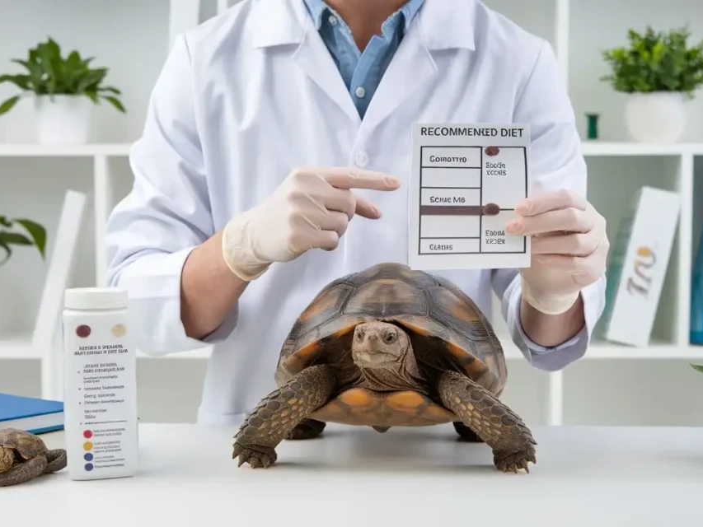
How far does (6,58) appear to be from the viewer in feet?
7.22

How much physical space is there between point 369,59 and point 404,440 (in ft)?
2.01

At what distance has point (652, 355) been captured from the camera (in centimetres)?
197

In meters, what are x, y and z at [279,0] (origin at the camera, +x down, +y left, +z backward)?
(-0.43, 0.12, -1.38)

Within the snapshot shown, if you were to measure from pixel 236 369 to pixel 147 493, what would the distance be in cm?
60

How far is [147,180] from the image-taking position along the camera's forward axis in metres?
1.34

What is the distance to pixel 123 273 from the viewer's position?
1.27 meters

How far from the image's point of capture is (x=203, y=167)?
1.38 m

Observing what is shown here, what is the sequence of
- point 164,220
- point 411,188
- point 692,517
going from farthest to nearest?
point 164,220
point 411,188
point 692,517

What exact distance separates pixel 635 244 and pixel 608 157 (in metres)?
0.33

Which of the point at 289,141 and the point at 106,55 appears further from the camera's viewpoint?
the point at 106,55

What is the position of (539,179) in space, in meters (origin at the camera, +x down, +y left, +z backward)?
(-0.13, -0.29, -1.31)

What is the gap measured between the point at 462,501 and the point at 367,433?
35 centimetres

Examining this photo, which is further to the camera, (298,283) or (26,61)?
(26,61)

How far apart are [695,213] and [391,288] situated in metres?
1.43

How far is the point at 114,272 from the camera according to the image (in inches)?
52.1

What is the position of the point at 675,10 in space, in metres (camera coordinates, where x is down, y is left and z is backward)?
(-0.65, -0.83, -2.15)

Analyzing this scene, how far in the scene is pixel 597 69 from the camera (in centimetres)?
217

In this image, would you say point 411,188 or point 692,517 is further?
point 411,188

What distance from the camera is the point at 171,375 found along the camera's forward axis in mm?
2279

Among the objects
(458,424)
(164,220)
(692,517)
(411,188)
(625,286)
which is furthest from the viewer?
(625,286)

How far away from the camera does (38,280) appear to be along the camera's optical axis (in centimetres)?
223

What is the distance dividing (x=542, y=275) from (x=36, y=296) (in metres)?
1.58
